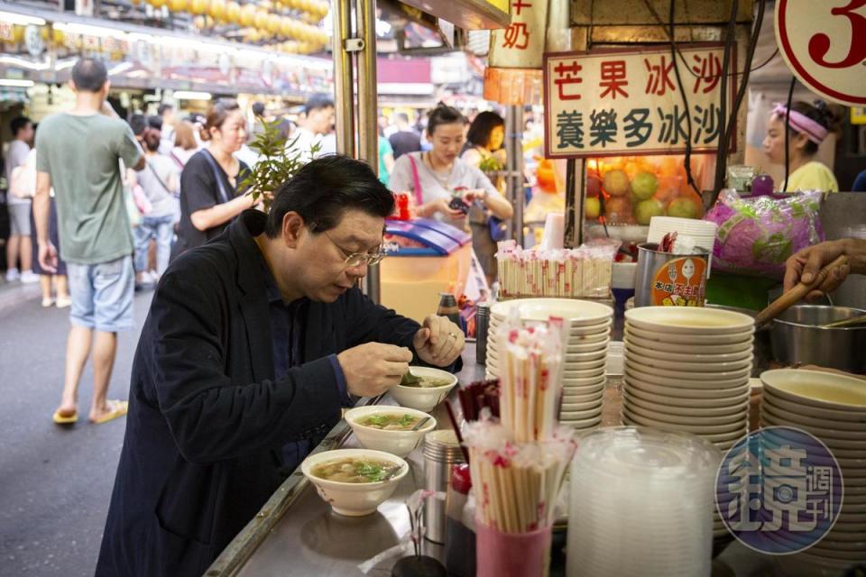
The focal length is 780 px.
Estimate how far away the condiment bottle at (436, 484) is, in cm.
148.7
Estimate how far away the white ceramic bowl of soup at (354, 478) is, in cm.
157.2
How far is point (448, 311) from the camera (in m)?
2.97
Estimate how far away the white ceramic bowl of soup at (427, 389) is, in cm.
221.5
